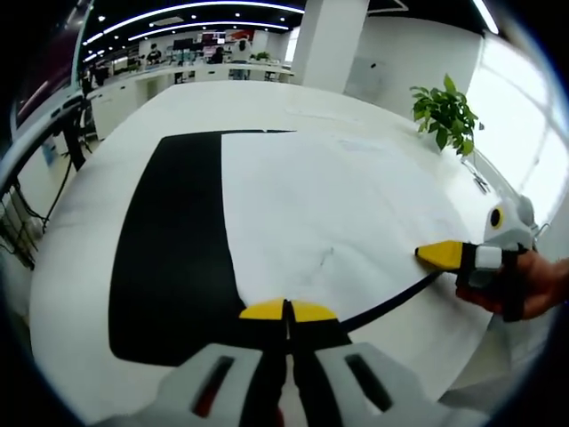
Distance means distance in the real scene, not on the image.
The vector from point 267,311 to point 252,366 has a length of 4.4 cm.
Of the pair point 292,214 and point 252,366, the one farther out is point 292,214.
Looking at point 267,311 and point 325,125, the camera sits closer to point 267,311.
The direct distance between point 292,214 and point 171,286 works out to 12.5 cm.
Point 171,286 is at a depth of 11.2 cm.
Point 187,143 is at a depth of 24.8 cm.
